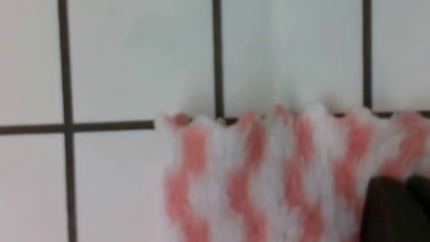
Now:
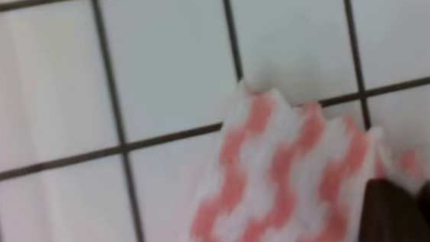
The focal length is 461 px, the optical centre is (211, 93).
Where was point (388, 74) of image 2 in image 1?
out of view
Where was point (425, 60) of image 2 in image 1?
out of view
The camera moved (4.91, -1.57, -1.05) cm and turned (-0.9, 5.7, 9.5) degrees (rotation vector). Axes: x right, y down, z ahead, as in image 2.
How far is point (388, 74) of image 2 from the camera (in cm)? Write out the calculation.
Match in image 1: out of view, so can't triangulate
Depth by eye ≈ 14.3 cm
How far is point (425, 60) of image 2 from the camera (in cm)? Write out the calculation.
Match in image 1: out of view, so can't triangulate
Depth by eye ≈ 14.4 cm
